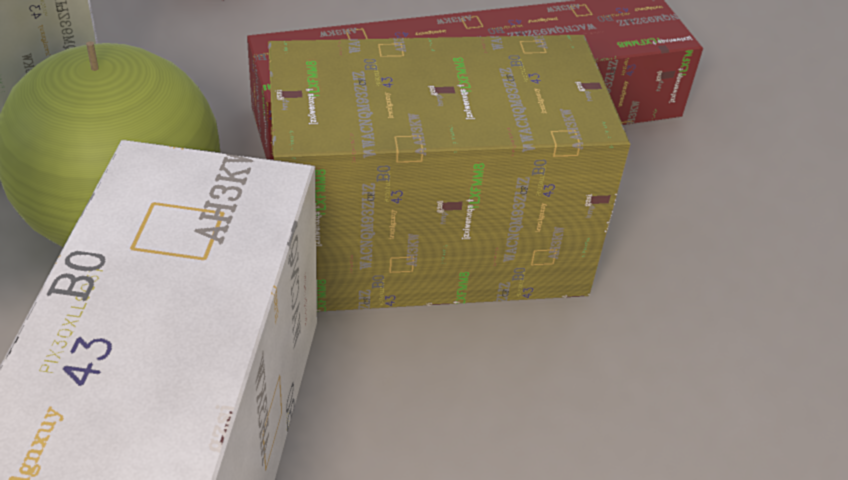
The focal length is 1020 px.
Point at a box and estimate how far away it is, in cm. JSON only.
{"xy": [450, 165], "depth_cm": 33.0}
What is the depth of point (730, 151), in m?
0.455
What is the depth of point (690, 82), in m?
0.455
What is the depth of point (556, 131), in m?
0.335
